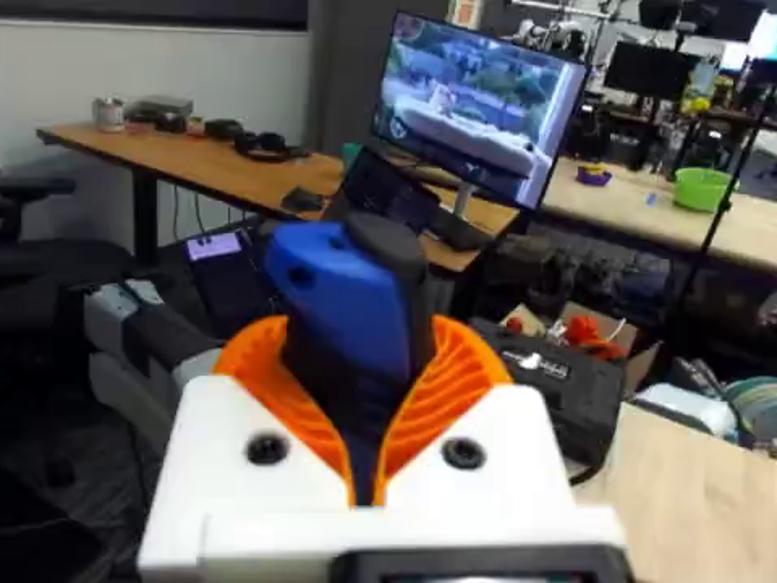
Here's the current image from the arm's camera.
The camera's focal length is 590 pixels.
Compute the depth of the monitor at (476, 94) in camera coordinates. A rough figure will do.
156 centimeters
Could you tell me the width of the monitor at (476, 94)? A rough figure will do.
35 centimeters
